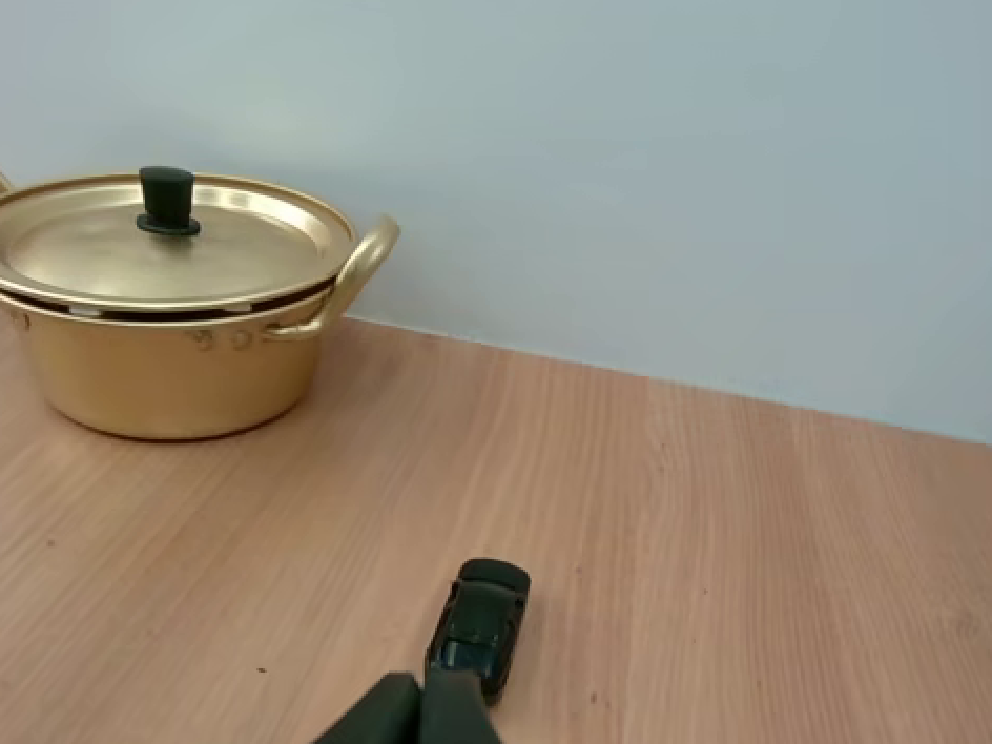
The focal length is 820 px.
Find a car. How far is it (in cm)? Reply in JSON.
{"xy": [480, 625], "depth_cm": 27.5}
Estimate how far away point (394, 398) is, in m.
0.425
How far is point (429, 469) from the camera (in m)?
0.379
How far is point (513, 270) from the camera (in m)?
0.462
